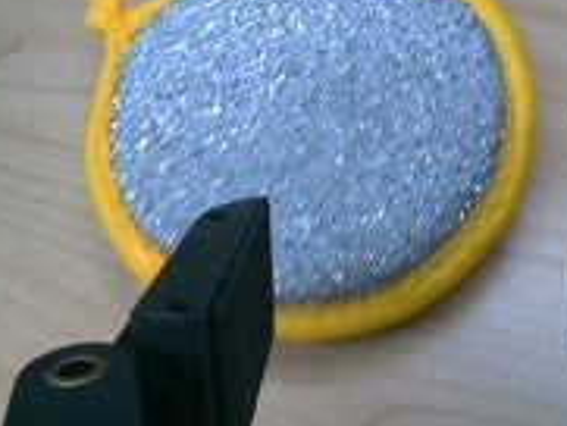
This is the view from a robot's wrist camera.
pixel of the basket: Not in frame
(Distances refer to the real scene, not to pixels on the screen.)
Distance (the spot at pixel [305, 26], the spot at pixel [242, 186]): 4.7 cm
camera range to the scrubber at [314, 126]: 16.6 cm
